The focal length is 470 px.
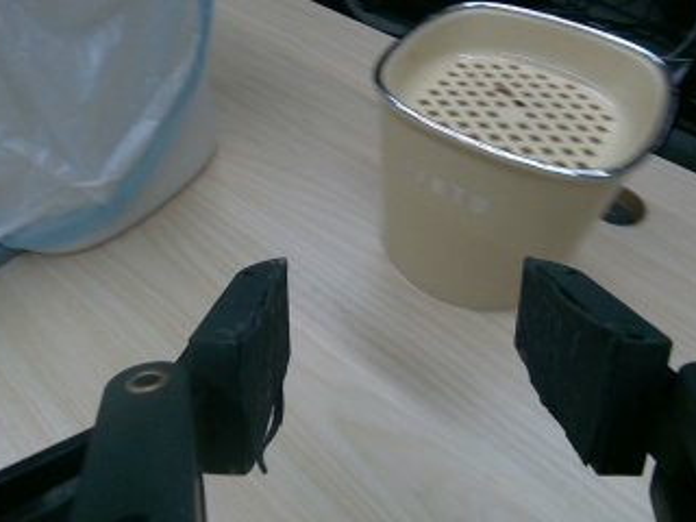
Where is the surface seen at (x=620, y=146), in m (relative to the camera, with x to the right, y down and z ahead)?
(0.147, -0.062, 0.249)

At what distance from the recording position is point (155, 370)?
6.9 centimetres

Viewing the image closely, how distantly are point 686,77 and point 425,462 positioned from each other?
1038mm

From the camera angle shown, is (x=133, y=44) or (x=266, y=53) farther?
(x=266, y=53)

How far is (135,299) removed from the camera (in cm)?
30.9

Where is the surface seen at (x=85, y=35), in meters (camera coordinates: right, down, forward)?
(-0.125, -0.108, 0.228)

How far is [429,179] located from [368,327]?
10.4 cm

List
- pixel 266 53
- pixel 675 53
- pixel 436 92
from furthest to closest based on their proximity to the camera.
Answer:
pixel 675 53 → pixel 266 53 → pixel 436 92

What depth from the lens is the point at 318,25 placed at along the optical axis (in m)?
0.534

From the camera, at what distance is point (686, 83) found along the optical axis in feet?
2.997

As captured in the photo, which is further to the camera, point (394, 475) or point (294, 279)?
point (294, 279)

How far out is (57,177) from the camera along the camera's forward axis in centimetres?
25.8

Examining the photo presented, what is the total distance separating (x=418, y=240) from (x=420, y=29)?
12.4 cm

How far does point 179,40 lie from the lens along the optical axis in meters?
0.267

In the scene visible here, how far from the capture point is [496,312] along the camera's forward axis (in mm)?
306

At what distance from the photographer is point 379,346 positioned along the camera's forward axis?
0.950 ft

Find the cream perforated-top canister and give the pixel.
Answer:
(523, 153)

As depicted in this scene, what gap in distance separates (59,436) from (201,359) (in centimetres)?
24.0
